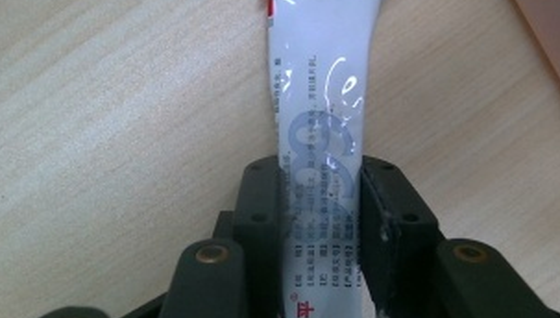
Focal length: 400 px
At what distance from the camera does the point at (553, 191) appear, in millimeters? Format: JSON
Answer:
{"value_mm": 125}
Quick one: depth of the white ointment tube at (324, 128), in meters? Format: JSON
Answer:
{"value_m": 0.092}
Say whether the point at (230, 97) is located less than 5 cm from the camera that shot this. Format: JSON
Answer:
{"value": false}
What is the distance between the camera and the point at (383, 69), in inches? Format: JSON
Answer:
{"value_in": 4.5}
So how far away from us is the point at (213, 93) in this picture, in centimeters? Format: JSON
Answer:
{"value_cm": 10.8}
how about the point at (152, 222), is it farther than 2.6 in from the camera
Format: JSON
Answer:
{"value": true}
